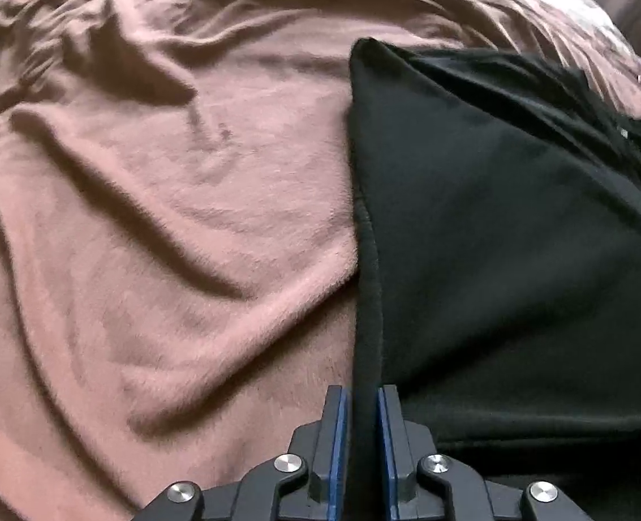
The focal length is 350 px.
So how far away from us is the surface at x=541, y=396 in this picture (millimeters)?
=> Close to 117 mm.
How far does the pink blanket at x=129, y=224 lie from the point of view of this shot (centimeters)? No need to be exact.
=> 14 cm, roughly.
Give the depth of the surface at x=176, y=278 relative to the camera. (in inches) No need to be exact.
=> Estimated at 5 in.
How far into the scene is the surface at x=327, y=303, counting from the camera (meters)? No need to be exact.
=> It's roughly 0.14 m from the lens.
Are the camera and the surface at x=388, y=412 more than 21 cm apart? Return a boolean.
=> False
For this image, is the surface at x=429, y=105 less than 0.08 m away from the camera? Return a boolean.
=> False
